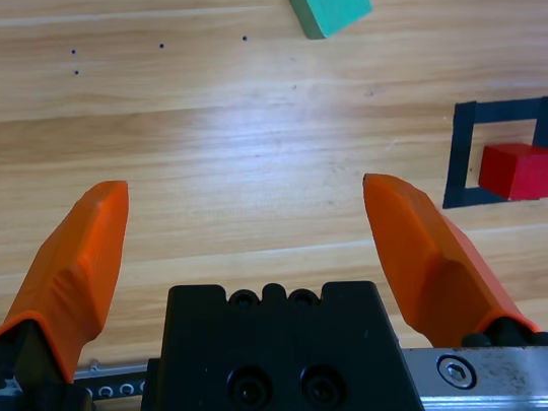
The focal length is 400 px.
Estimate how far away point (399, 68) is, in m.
0.341
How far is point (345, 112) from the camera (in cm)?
34.9
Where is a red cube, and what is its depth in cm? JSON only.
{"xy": [512, 167], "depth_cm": 33.5}
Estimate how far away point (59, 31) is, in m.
0.309
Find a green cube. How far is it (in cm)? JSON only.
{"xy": [332, 0], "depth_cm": 28.1}
